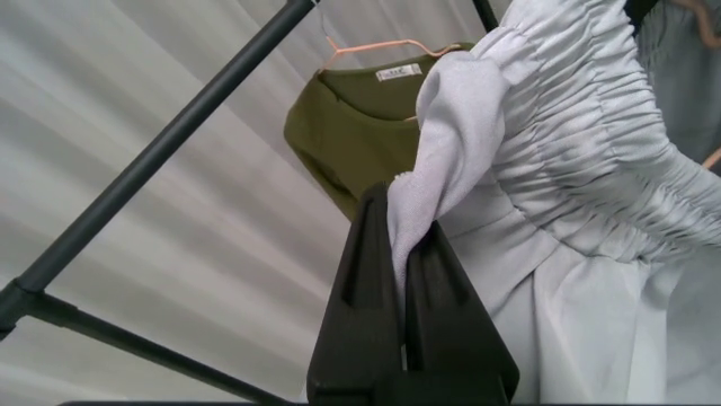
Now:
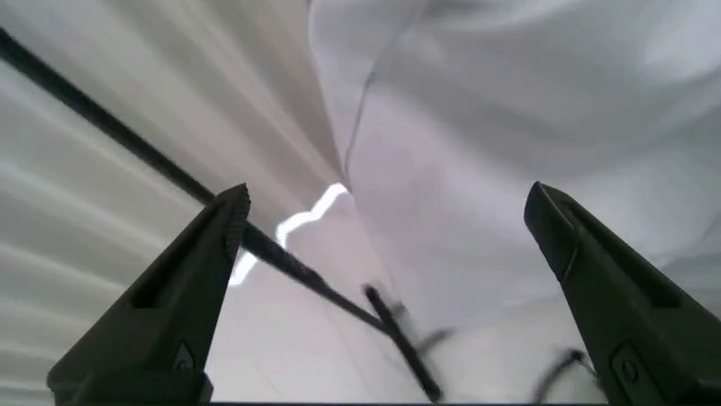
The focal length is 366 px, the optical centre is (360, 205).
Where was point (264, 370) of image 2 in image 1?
out of view
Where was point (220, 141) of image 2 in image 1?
[248, 307]
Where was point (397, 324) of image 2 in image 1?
out of view
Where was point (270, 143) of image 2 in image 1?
[294, 297]
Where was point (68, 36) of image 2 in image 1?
[113, 256]
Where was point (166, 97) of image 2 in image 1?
[196, 282]
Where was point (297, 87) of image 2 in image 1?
[309, 242]
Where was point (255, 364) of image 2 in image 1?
out of view
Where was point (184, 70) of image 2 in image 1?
[208, 255]
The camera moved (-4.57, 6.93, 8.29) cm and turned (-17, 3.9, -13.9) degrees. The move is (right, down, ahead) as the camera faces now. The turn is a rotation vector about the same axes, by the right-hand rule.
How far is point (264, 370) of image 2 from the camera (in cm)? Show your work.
In image 1: out of view, so can't triangulate
Depth by eye ≈ 123.3 cm
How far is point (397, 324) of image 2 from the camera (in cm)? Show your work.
In image 1: out of view, so can't triangulate
Depth by eye ≈ 113.3 cm
